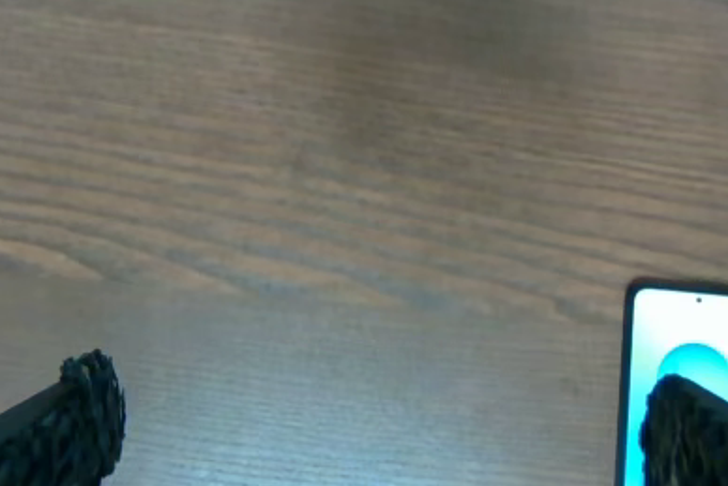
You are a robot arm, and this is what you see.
Is the phone seen at (693, 336) left or right of the gripper, and by how much? A rough figure will do.
=> About 17 cm right, I think.
gripper pushed 9 cm where it points... still short of the phone seen at (693, 336)? True or false?
=> True
